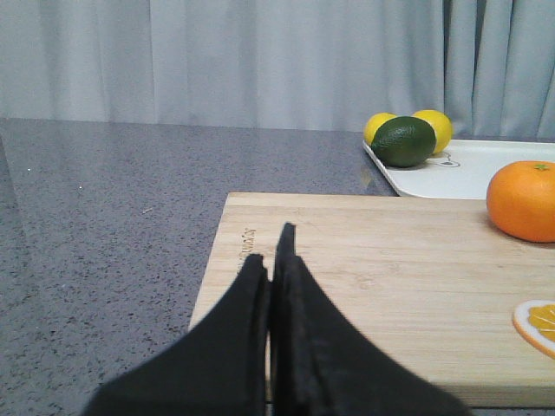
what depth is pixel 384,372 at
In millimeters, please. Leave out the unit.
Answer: 66
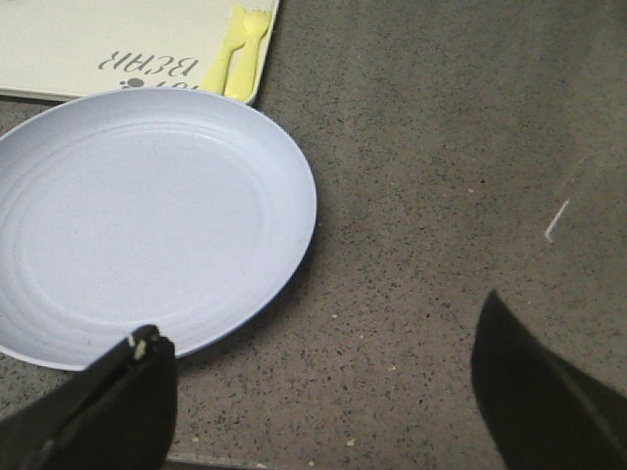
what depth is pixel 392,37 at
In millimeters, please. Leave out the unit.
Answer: 492
